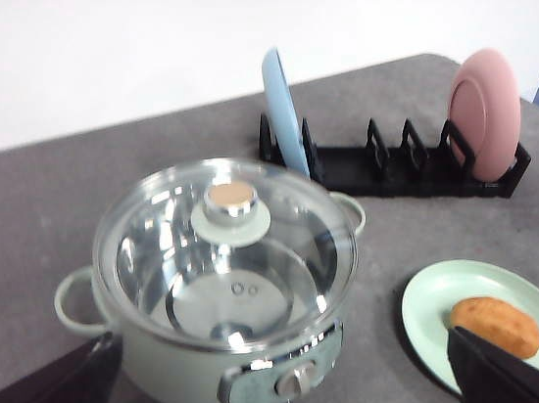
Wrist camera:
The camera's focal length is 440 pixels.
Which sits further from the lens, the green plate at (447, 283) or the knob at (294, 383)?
the green plate

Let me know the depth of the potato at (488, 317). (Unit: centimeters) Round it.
49 centimeters

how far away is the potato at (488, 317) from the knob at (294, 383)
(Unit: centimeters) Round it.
25 centimeters

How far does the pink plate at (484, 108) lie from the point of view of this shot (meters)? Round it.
0.63 meters

